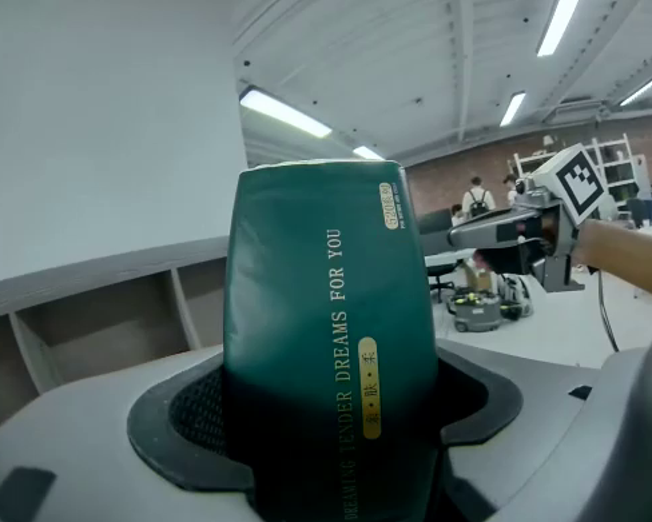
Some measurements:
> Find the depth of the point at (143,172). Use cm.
Approximately 39.1 cm.
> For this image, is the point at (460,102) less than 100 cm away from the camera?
No.
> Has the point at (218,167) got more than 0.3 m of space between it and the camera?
Yes.
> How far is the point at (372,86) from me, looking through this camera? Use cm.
190.8 cm or so.
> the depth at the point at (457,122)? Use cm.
It's about 300.3 cm away.
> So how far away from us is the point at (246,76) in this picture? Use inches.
Approximately 54.9 in.
